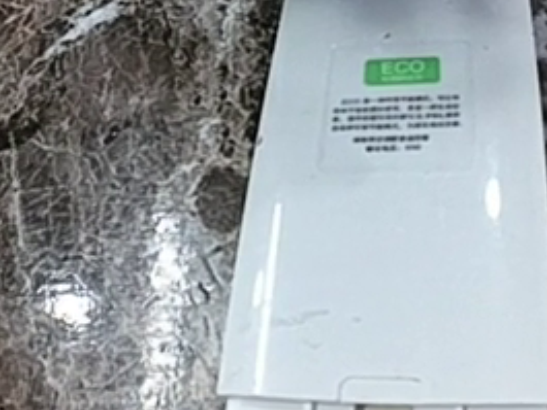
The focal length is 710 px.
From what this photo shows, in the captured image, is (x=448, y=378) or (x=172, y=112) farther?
(x=172, y=112)

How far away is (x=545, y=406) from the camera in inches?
3.84

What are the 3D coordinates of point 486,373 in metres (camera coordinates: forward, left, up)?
(0.102, -0.031, -0.026)

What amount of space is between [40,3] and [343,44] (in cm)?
11.0

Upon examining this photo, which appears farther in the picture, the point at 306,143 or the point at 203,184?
the point at 203,184

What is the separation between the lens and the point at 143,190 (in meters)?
0.16

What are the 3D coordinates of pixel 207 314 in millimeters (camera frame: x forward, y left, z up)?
(138, 13, -21)

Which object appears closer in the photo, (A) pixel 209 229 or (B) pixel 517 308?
(B) pixel 517 308

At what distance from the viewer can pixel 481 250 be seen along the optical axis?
113 mm

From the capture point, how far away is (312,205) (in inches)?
4.92

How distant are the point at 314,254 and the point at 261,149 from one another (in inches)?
1.01

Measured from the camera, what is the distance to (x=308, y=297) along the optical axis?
0.379 feet

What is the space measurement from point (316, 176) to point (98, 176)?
0.06 m

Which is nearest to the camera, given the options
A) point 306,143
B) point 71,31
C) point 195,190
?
point 306,143

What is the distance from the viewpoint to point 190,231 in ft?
0.49

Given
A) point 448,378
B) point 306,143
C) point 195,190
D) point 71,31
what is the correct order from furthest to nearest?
point 71,31 > point 195,190 > point 306,143 > point 448,378

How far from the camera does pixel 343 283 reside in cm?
11.5

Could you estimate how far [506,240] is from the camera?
4.44 inches

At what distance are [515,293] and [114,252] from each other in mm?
84

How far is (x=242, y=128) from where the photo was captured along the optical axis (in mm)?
161

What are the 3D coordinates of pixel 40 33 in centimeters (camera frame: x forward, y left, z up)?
(19.7, 6.9, 4.8)

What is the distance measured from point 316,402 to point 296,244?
0.03 m

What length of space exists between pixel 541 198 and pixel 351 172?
0.03m
